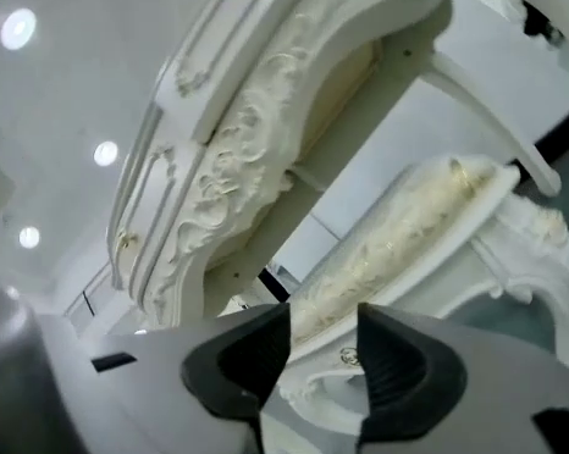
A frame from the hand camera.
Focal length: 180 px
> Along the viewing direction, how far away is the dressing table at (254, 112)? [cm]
15.0 cm
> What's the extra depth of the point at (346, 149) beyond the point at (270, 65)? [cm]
26.7 cm
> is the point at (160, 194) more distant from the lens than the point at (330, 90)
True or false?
False
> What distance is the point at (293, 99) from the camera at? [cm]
13.9 cm
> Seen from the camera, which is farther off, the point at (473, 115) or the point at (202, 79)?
The point at (473, 115)
